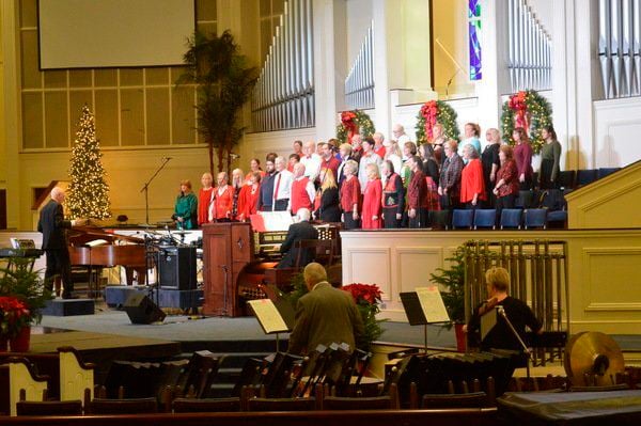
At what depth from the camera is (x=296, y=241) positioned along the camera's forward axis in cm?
1480

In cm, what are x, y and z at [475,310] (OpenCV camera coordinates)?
(115, 72, 955)

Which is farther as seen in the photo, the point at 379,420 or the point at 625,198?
the point at 625,198

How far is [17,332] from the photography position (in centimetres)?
1105

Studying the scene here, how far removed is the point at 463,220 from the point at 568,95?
249 cm

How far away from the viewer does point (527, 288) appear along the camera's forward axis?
12227 mm

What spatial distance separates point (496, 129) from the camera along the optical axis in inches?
683

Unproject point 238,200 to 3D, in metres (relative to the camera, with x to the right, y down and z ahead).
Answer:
(-1.31, -0.21, 20.69)

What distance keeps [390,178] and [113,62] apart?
1010cm

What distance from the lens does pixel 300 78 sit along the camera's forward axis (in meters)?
23.7

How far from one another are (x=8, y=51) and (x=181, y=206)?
277 inches

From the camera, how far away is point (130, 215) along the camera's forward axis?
25672mm

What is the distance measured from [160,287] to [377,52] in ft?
24.6

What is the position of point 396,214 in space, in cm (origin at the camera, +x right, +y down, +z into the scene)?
(104, 1, 1750)

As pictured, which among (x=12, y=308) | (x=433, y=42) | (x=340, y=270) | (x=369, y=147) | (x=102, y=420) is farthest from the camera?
(x=433, y=42)

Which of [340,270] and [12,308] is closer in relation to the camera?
[12,308]

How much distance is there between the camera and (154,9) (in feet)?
84.0

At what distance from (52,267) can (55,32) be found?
34.8ft

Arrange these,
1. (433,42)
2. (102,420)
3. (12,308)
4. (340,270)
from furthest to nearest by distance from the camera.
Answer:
1. (433,42)
2. (340,270)
3. (12,308)
4. (102,420)

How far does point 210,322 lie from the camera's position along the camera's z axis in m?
14.5

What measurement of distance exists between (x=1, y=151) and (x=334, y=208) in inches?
416

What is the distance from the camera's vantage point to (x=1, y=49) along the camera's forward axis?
26469mm
